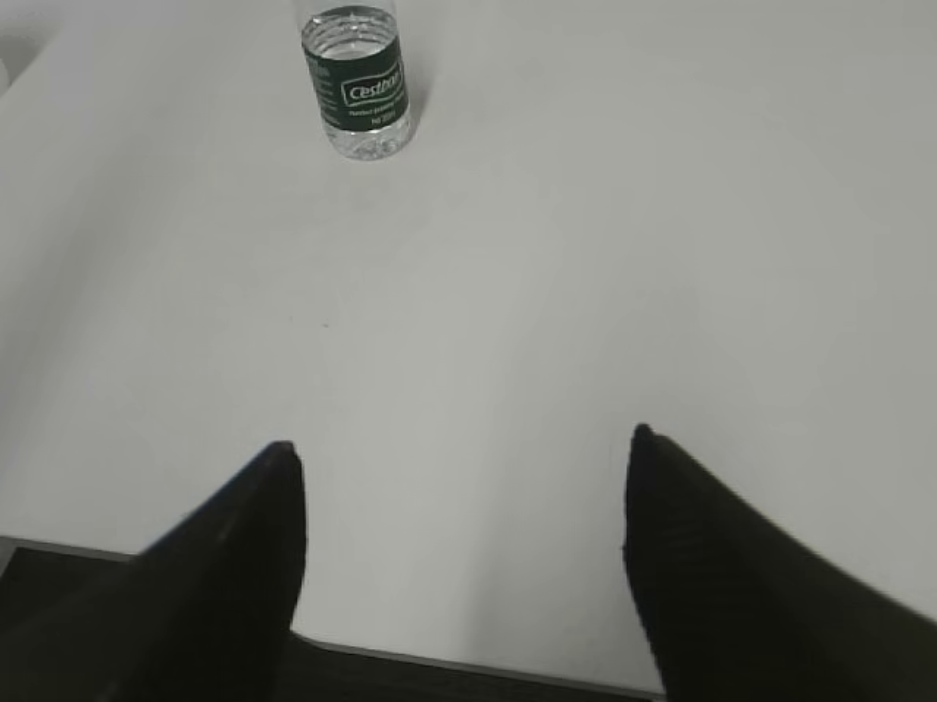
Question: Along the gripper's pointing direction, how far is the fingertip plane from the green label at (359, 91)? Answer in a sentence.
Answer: Along where the gripper points, the separation between its tips and the green label at (359, 91) is 36.0 centimeters.

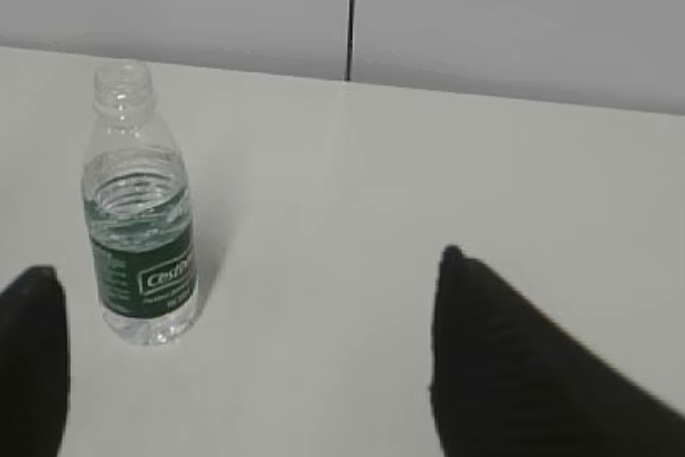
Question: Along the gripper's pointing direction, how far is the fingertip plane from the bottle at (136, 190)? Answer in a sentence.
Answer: Along where the gripper points, the separation between its tips and the bottle at (136, 190) is 29.1 centimeters.

